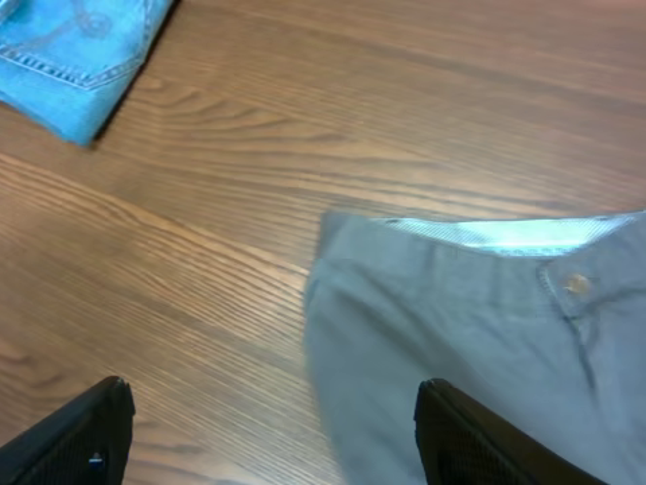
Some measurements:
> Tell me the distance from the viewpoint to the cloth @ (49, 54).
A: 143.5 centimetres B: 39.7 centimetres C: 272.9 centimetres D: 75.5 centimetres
B
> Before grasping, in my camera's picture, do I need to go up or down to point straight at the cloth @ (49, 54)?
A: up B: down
A
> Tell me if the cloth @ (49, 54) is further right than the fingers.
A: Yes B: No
B
